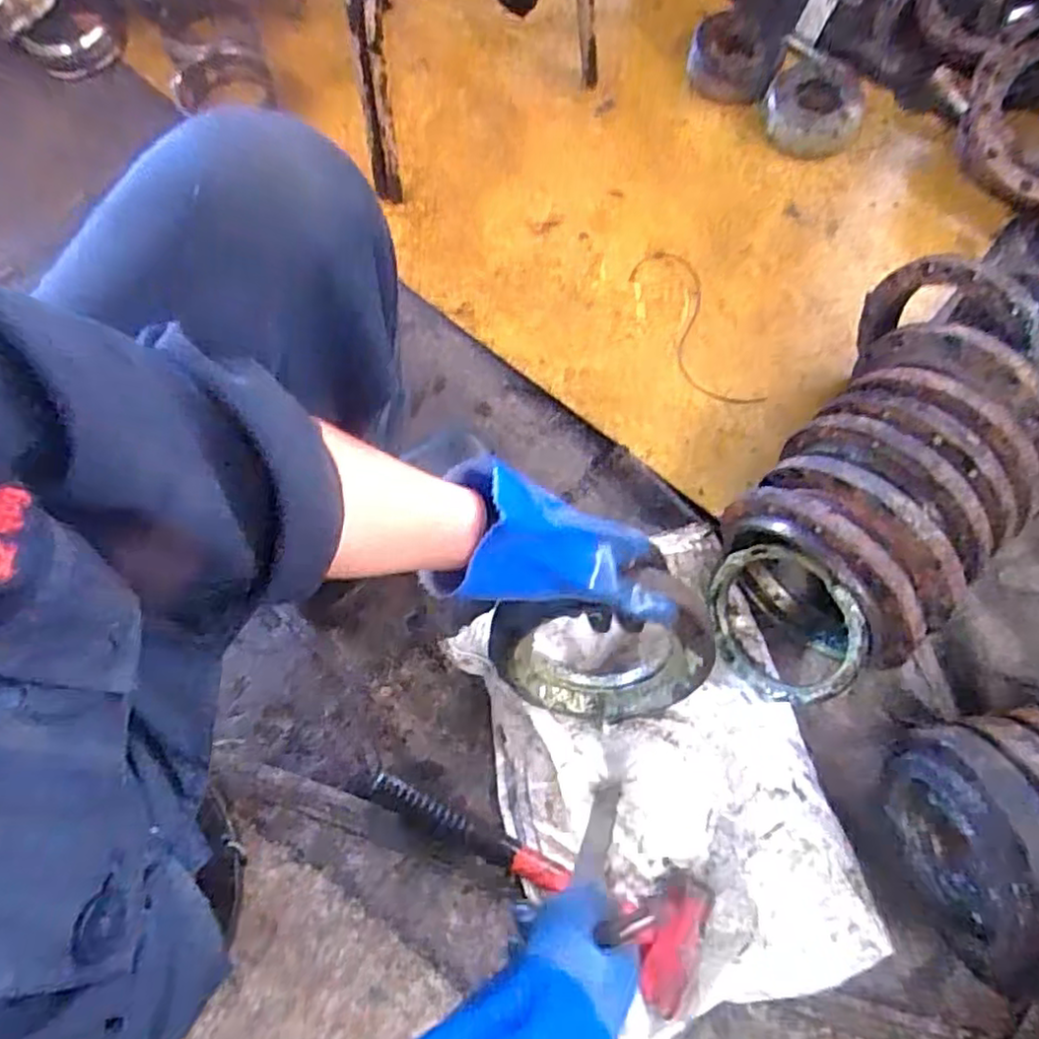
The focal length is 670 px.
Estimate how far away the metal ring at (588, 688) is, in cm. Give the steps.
Edge pixels: (499, 677), (712, 623)
Real span ≈ 20.1 cm
Span in pixels = √((712 − 499)² + (677 − 623)²) = 220 px
Distance from the camera = focal length × real span ÷ span in pixels = 670 × 20.1 ÷ 220 = 61.2 cm
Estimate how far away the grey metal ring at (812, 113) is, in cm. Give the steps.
Edge pixels: (813, 53), (813, 159)
Real span ≈ 13.8 cm
Span in pixels = 159 − 53 = 106 px
Distance from the camera = focal length × real span ÷ span in pixels = 670 × 13.8 ÷ 106 = 87.2 cm
